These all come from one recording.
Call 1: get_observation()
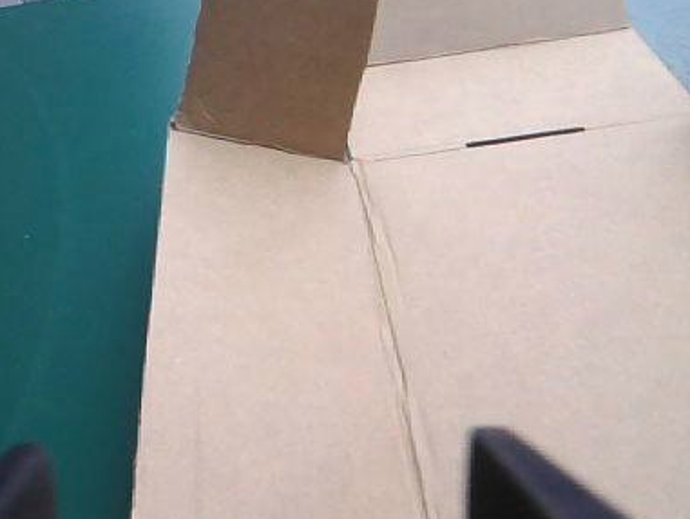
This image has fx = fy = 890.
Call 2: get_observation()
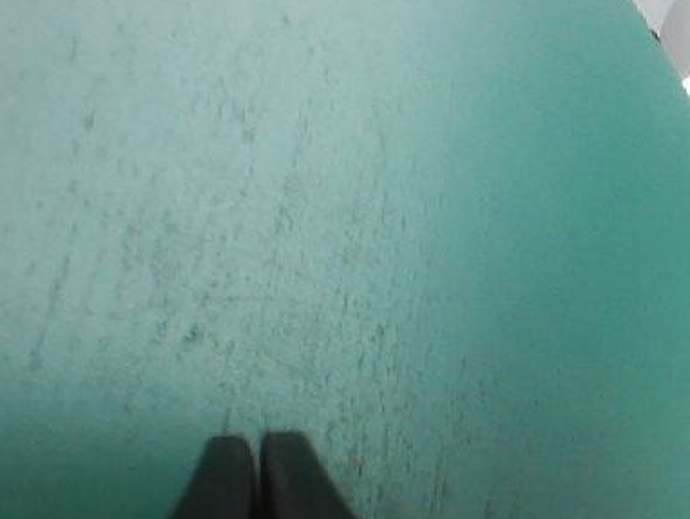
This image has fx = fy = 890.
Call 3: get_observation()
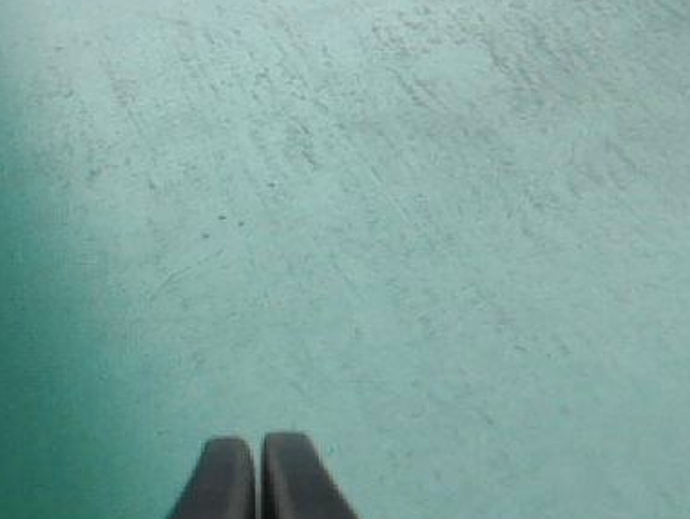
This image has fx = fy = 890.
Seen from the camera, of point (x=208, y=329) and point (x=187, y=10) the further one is point (x=187, y=10).
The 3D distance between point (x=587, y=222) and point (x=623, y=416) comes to 10 centimetres.
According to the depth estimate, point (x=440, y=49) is 49 centimetres from the camera.
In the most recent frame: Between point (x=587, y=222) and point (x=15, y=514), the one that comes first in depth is point (x=15, y=514).
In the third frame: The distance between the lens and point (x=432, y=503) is 30 centimetres.
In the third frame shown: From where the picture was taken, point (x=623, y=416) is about 32 centimetres away.
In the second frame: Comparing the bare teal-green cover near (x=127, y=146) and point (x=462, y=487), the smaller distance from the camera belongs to the bare teal-green cover near (x=127, y=146).
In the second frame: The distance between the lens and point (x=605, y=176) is 60 centimetres.
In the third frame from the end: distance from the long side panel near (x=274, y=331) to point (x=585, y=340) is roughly 13 centimetres
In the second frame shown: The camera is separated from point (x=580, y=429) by 54 centimetres.
